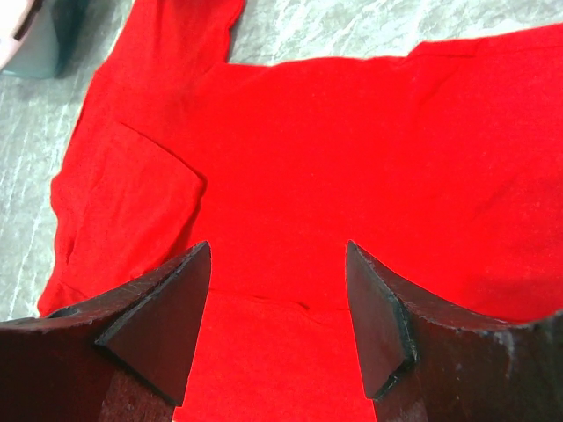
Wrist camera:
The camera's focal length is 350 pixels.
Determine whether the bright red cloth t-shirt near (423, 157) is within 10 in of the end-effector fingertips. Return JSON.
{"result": true}
